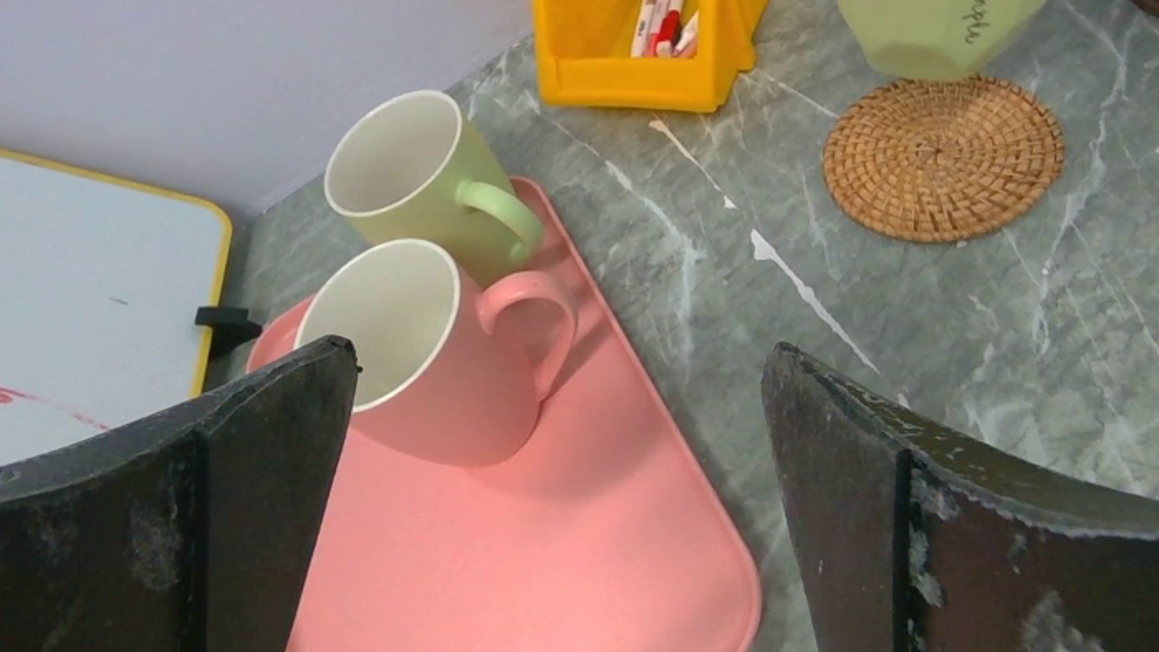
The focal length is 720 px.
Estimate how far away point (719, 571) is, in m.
0.289
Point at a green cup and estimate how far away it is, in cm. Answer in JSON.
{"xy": [393, 171], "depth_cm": 39.3}
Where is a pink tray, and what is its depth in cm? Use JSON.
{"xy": [563, 556], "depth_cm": 31.9}
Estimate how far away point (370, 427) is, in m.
0.286
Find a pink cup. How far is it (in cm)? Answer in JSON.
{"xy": [452, 391], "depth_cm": 28.9}
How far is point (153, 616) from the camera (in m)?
0.081
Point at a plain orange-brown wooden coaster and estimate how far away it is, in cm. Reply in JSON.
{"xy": [944, 148], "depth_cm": 35.2}
